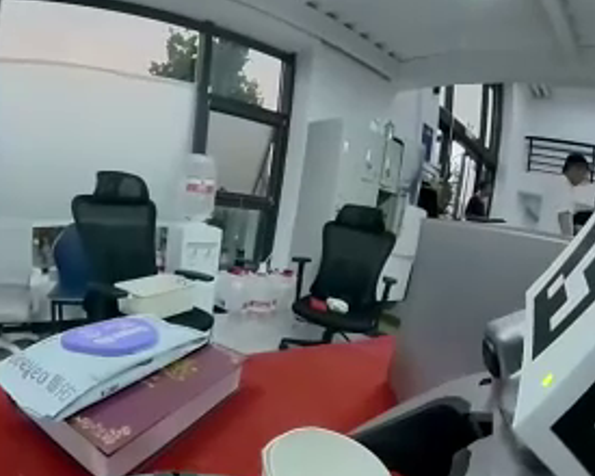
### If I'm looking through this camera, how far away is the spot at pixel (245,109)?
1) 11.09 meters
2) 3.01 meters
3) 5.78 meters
2

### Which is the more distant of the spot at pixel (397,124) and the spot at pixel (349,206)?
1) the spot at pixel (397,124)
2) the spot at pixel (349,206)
1

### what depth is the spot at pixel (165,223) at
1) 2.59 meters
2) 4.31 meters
1

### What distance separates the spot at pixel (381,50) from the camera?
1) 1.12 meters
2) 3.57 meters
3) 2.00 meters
2

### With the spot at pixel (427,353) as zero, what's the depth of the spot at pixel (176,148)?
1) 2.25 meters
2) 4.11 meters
1

